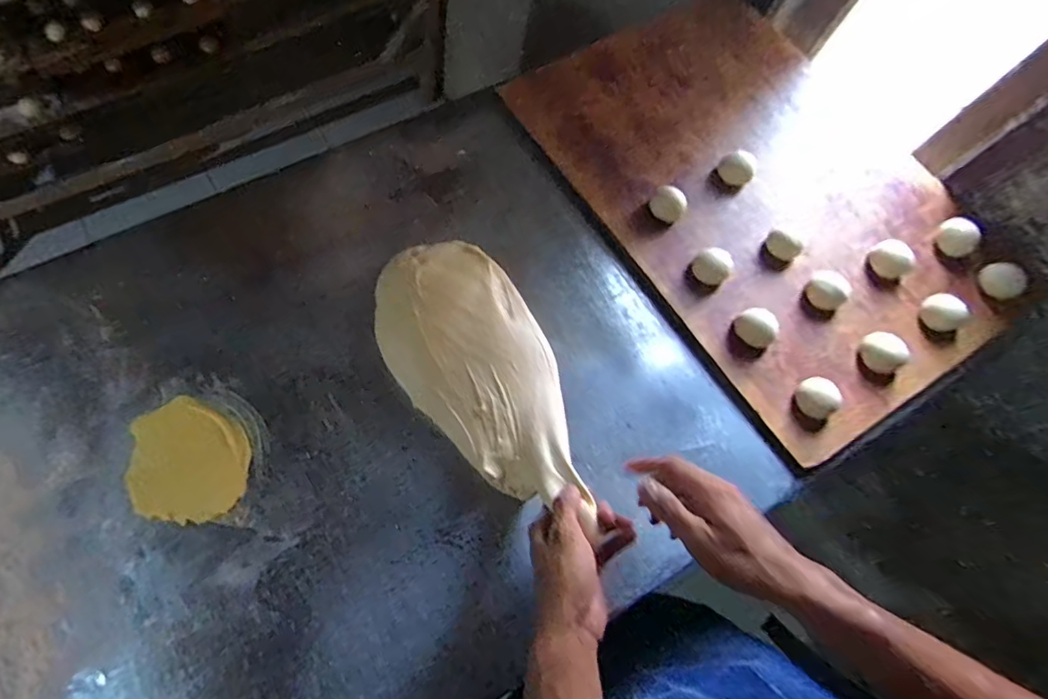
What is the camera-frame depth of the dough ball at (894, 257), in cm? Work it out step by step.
Edge pixels: (867, 259), (916, 259)
Real size across the view ≈ 5.8 cm
Apparent size = 916 - 867 = 49 px
Focal length ≈ 540 px
Distance from the camera = focal length × real size / apparent size = 540 × 5.8 / 49 = 63.9 cm
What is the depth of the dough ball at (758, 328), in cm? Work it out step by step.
Edge pixels: (732, 328), (779, 328)
Real size across the view ≈ 5.3 cm
Apparent size = 779 - 732 = 47 px
Distance from the camera = focal length × real size / apparent size = 540 × 5.3 / 47 = 60.9 cm
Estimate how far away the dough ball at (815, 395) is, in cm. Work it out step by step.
Edge pixels: (794, 398), (843, 398)
Real size across the view ≈ 5.2 cm
Apparent size = 843 - 794 = 49 px
Distance from the camera = focal length × real size / apparent size = 540 × 5.2 / 49 = 57.3 cm
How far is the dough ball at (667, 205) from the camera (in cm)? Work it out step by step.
Edge pixels: (679, 189), (657, 219)
Real size across the view ≈ 4.6 cm
Apparent size = √((679 - 657)² + (219 - 189)²) = 37 px
Distance from the camera = focal length × real size / apparent size = 540 × 4.6 / 37 = 67.1 cm
